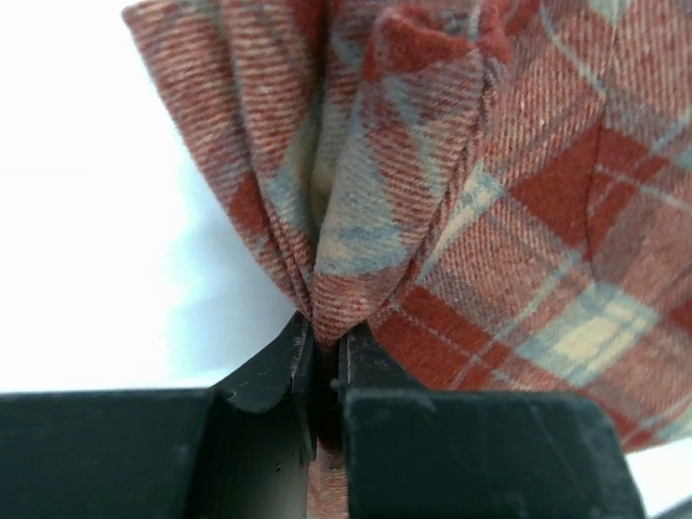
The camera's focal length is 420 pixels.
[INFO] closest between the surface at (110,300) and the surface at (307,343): the surface at (307,343)
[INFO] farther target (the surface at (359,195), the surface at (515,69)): the surface at (515,69)
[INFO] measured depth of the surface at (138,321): 5.8 inches
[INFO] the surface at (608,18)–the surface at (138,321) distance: 6.9 inches
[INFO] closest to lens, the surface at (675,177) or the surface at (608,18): the surface at (608,18)
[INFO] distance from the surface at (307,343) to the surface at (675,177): 5.5 inches
